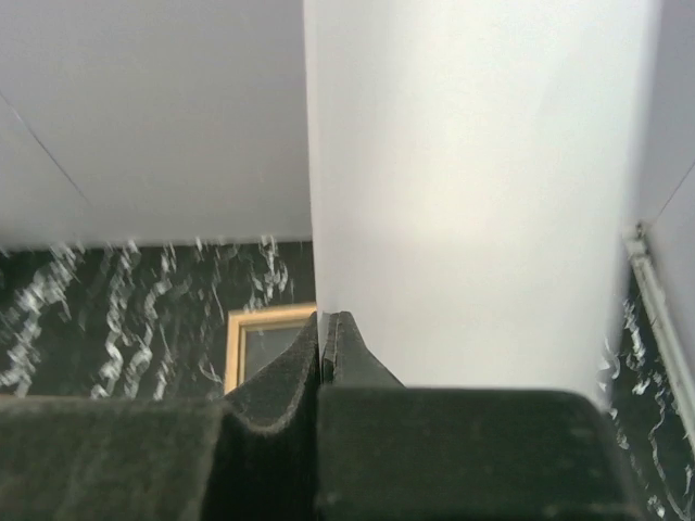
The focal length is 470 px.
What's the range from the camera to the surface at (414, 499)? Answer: Somewhere near 2.9 cm.
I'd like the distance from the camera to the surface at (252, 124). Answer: The camera is 52.8 cm from the surface at (252, 124).
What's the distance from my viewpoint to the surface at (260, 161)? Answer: I'd estimate 57.8 cm.
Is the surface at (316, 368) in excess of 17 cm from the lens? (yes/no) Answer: no
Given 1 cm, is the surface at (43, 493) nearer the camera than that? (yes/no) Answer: no
